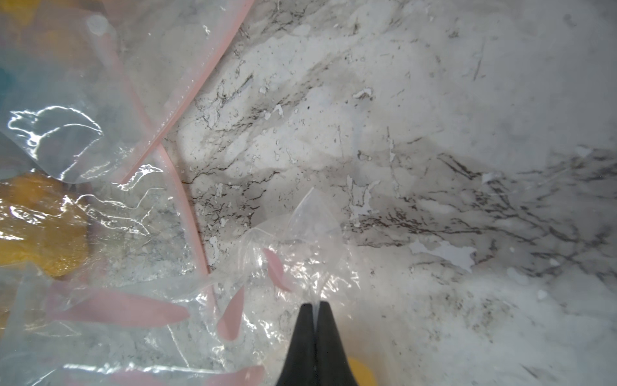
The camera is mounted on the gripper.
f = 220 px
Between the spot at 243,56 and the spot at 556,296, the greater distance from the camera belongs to the spot at 243,56.
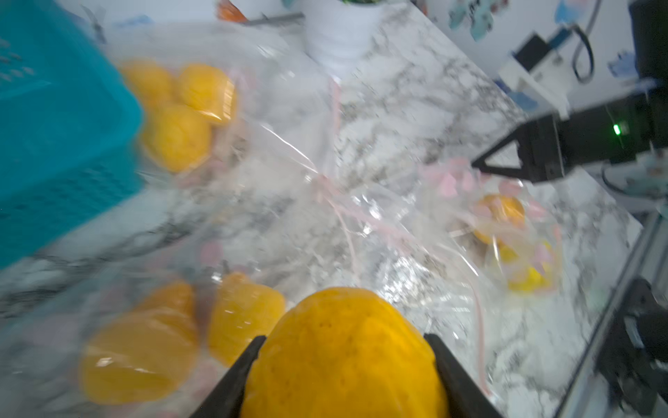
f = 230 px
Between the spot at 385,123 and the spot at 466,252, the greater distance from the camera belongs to the spot at 385,123.
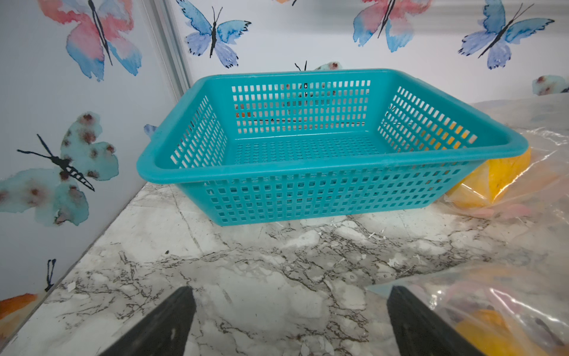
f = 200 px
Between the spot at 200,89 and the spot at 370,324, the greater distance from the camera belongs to the spot at 200,89.
